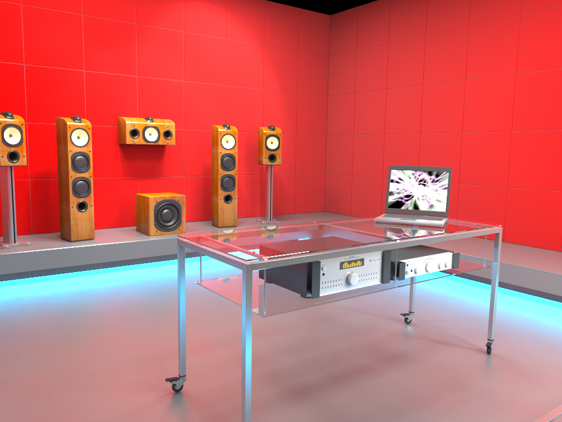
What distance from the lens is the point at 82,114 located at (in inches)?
180

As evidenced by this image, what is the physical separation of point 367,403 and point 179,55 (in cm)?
411

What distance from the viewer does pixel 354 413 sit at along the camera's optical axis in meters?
1.97

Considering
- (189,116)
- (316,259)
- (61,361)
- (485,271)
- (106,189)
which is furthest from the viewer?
(189,116)

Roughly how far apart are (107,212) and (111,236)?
1.62 feet

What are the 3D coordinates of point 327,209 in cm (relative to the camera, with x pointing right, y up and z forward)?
(61, 3, 641)

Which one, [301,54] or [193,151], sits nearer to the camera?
[193,151]

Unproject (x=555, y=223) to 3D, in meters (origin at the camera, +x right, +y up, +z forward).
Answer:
(2.30, -0.10, 4.08)

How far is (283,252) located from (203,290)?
6.68 feet

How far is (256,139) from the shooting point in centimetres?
571

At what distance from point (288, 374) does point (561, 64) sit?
3.42m

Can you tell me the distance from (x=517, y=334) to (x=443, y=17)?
3306 mm

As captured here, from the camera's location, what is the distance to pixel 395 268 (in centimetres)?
209

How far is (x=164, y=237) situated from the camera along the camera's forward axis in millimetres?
4382

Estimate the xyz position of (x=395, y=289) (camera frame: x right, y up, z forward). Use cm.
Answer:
(88, -60, 376)

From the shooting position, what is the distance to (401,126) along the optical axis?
533 centimetres

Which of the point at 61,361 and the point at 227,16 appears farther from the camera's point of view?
the point at 227,16

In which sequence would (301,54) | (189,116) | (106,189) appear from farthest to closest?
(301,54)
(189,116)
(106,189)

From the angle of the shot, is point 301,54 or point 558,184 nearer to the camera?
point 558,184

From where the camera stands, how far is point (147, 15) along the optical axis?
4810 millimetres

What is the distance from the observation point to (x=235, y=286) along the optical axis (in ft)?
6.72

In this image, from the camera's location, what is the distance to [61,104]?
14.6 ft

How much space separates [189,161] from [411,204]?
3126 mm
